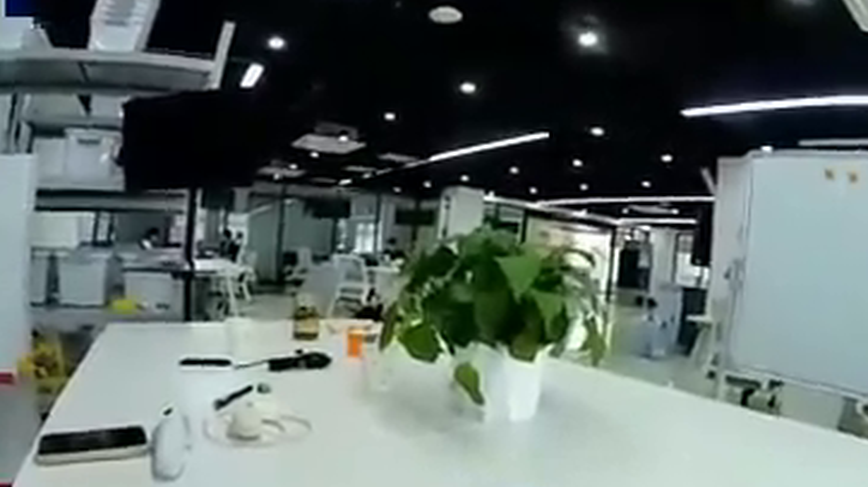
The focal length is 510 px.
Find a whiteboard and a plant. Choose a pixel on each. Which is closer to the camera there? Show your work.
Whiteboard: at (847, 301), depth ≈ 102.4 cm
Plant: at (490, 289), depth ≈ 71.0 cm
Comparison: 71.0 < 102.4
Answer: plant
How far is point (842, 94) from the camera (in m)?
2.993
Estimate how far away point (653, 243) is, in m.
4.948
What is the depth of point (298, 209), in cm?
477.1
